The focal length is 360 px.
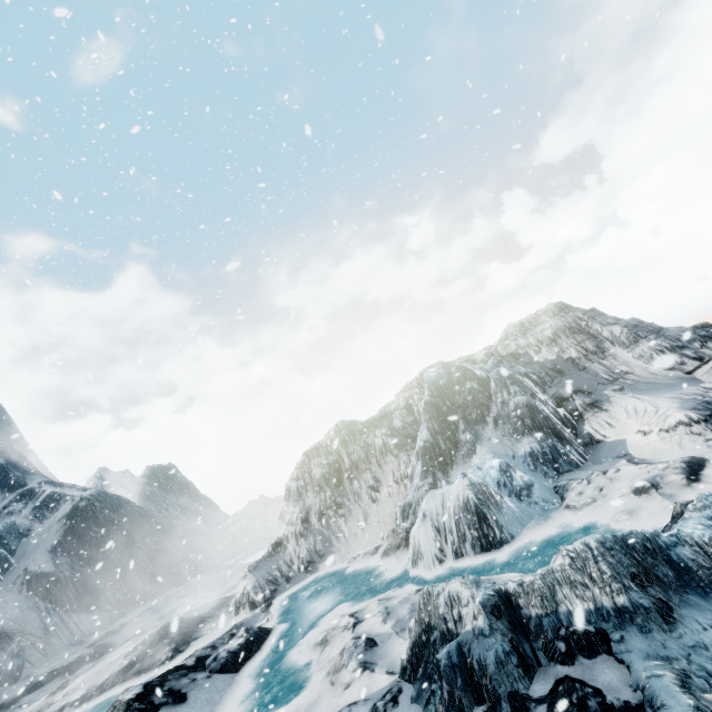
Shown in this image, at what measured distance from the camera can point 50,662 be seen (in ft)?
64.7

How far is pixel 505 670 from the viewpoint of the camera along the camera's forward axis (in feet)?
11.9

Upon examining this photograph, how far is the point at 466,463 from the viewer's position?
12594 mm

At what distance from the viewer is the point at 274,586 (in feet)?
43.2

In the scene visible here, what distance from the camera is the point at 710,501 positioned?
4.68 meters

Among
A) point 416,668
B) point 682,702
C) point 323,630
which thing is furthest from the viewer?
point 323,630

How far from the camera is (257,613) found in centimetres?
1188

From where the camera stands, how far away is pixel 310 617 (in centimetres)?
1019

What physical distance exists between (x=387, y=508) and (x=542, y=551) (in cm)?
810

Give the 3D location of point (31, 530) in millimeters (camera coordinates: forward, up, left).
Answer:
(30844, -15085, 28097)

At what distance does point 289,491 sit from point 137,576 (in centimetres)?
1934

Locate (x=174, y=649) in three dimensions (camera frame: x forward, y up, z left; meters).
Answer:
(12.01, -9.89, 6.14)

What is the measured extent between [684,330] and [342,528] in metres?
15.8

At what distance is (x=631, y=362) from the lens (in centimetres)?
1373

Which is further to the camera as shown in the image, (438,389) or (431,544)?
(438,389)

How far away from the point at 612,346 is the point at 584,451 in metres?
6.09

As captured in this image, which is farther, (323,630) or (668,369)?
(668,369)

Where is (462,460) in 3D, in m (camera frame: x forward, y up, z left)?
(12.87, -3.76, -3.84)

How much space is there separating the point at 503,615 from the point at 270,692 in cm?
604

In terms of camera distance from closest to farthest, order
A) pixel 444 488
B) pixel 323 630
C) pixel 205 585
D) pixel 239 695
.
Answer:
1. pixel 239 695
2. pixel 323 630
3. pixel 444 488
4. pixel 205 585

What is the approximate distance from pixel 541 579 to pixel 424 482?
9107 mm

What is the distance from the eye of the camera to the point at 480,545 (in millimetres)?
8242

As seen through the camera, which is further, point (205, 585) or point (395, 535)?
point (205, 585)
